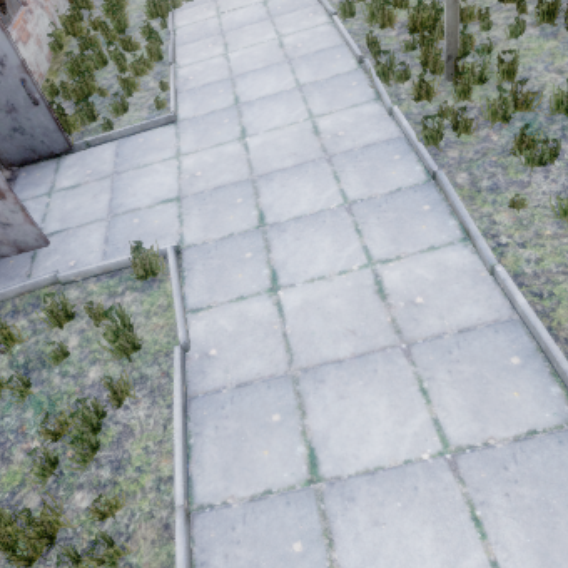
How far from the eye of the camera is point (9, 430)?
5.05 m

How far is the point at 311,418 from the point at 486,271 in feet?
7.10

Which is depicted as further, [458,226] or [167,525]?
[458,226]

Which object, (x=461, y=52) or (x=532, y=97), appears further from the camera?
(x=461, y=52)

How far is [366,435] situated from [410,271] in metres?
1.74

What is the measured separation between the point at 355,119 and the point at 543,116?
228 cm

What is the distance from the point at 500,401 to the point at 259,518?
6.68 feet

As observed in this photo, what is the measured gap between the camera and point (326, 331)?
5072 millimetres

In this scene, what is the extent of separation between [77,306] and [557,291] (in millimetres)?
4853

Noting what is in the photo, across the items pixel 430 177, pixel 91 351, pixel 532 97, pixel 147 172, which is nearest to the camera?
pixel 91 351

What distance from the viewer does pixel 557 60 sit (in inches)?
282

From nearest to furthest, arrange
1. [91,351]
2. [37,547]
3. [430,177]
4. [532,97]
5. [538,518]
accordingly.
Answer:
[538,518]
[37,547]
[91,351]
[430,177]
[532,97]

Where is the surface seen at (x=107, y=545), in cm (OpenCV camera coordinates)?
(-131, 191, 403)

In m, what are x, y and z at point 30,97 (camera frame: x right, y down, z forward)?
(-3.71, -2.74, 7.39)

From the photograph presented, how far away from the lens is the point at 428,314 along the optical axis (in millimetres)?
4970

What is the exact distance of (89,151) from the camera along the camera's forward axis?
325 inches

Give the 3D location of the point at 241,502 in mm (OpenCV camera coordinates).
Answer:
(-340, 1640, 4209)

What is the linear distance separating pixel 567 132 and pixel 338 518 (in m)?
4.93

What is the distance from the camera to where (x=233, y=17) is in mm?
10633

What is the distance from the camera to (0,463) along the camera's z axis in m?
4.83

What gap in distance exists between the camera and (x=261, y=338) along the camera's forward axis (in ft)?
17.0

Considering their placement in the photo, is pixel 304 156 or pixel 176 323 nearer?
pixel 176 323

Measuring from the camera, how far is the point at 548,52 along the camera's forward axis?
7.33 m
